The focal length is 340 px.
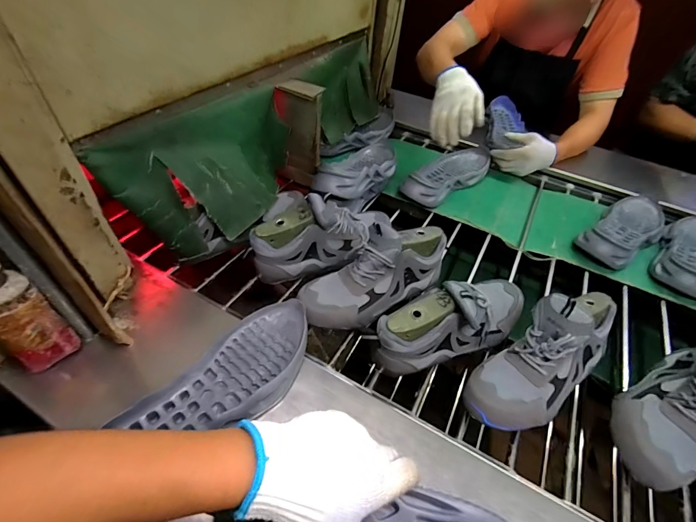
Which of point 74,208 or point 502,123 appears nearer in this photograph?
point 74,208

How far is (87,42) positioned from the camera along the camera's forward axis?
40.2 cm

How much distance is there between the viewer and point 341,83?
2.994 feet

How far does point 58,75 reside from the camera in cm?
39.1

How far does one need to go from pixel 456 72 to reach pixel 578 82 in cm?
49.6

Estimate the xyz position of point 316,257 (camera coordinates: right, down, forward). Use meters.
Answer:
(-0.059, -0.007, 0.626)

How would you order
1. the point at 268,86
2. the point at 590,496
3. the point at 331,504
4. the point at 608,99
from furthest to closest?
the point at 608,99 → the point at 590,496 → the point at 268,86 → the point at 331,504

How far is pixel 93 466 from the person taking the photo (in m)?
0.21

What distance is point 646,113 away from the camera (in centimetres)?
118.4

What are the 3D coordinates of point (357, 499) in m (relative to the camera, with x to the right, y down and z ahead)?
(0.007, 0.184, 0.264)

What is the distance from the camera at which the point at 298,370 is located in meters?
0.49

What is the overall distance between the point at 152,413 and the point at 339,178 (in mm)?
505

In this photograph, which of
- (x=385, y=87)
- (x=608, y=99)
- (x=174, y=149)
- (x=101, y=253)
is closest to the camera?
(x=101, y=253)

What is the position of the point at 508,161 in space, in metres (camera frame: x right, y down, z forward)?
(0.430, -0.266, 0.915)

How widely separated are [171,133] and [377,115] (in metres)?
0.69

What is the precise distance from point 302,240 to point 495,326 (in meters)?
0.35

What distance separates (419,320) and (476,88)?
0.58m

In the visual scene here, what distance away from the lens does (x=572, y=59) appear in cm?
97.6

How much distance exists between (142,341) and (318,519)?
43.6 centimetres

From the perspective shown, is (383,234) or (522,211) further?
(522,211)

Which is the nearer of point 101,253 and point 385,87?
point 101,253

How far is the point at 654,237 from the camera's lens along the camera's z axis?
0.79 metres

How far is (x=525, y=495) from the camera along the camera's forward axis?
412 millimetres
